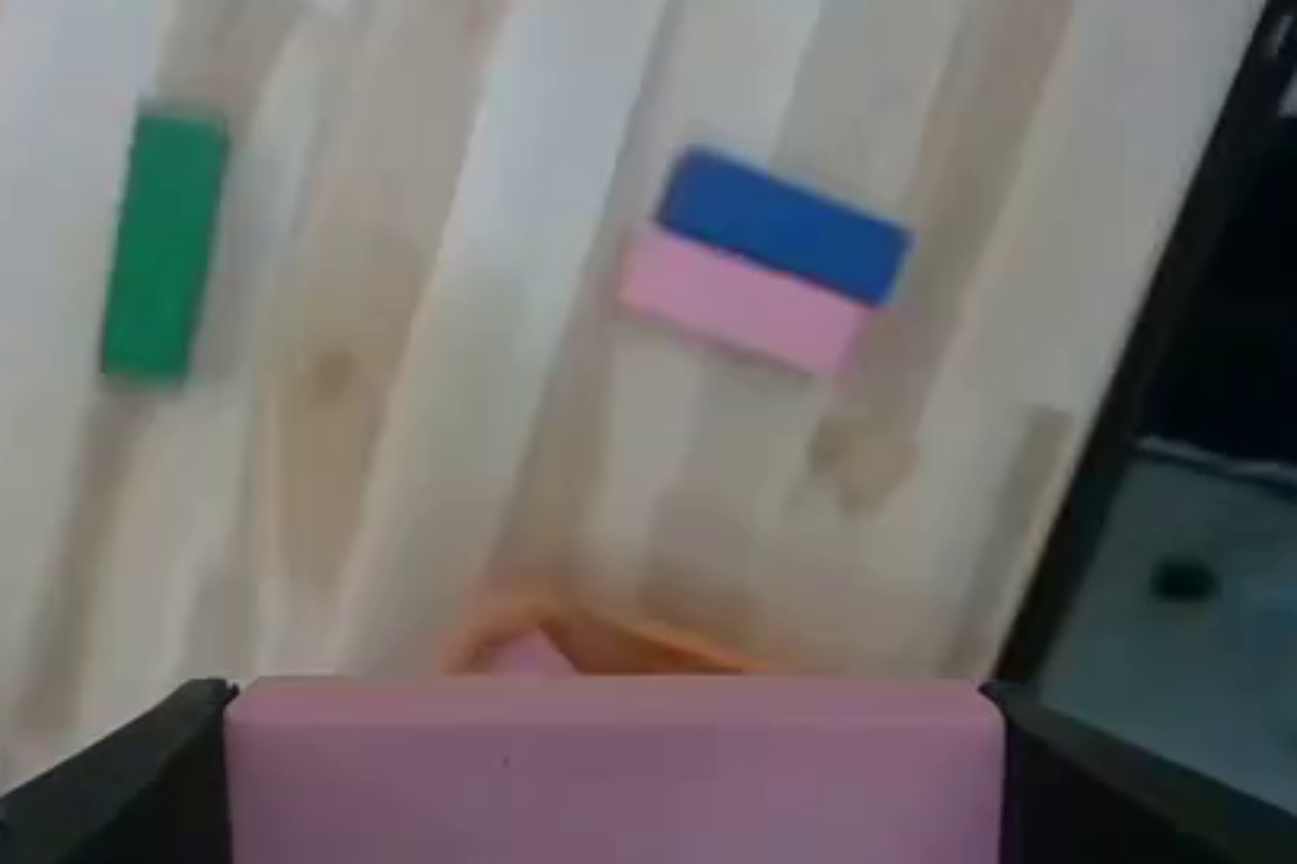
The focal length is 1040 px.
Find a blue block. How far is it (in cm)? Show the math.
Position in the image: (772, 221)
Endpoints: (671, 183), (900, 271)
Size in pixels = sqrt((900 - 671)^2 + (271 - 183)^2) = 245 px
True size: about 7.6 cm
Distance = focal length * true size / size in pixels = 1040 * 7.6 / 245 = 32.3 cm
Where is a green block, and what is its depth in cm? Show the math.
Position in the image: (176, 141)
Endpoints: (142, 380), (185, 119)
Size in pixels = sqrt((185 - 142)^2 + (380 - 119)^2) = 265 px
True size: about 7.1 cm
Distance = focal length * true size / size in pixels = 1040 * 7.1 / 265 = 27.9 cm
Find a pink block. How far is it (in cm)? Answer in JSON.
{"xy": [709, 811], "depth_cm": 9.9}
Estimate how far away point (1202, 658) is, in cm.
125.9
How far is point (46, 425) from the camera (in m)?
0.301
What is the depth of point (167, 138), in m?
0.276
